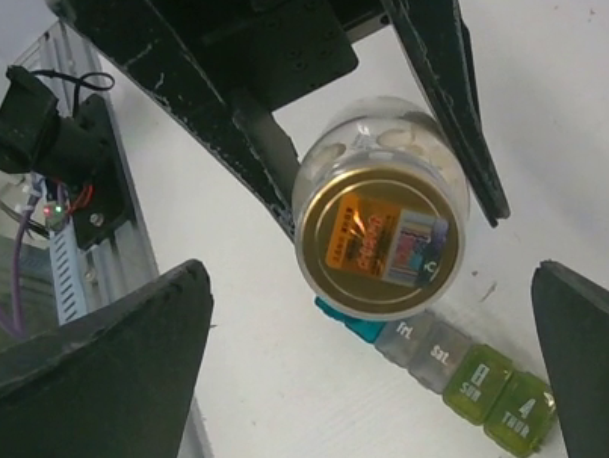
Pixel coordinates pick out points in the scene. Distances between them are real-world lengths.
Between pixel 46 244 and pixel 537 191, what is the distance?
530 mm

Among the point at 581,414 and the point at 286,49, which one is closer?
the point at 581,414

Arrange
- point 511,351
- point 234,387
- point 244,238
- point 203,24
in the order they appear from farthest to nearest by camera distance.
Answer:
1. point 244,238
2. point 234,387
3. point 511,351
4. point 203,24

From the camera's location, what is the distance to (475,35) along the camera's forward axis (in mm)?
443

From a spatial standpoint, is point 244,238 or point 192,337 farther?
point 244,238

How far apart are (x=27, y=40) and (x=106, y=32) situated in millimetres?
811

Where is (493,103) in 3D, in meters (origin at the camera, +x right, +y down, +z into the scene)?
(0.138, -0.092, 0.413)

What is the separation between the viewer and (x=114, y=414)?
0.10 meters

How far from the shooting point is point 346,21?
20.4 cm

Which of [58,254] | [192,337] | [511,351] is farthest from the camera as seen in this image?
[58,254]

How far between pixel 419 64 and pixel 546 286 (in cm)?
7.3

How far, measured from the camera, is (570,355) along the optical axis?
4.59 inches

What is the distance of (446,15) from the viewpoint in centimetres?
15.6

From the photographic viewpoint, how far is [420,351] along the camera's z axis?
355 millimetres

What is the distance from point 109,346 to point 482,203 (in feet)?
0.40

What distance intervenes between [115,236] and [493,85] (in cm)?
38.6

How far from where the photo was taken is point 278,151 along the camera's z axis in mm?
197

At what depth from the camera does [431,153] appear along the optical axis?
15.0 cm

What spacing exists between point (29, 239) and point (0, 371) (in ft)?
2.18

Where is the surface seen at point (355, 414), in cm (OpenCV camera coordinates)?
(3.5, 12.2, 39.0)

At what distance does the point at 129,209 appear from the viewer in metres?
0.60

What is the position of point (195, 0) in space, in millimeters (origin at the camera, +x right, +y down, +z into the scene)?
(-33, -70, 183)

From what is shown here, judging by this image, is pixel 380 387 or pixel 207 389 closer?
pixel 380 387
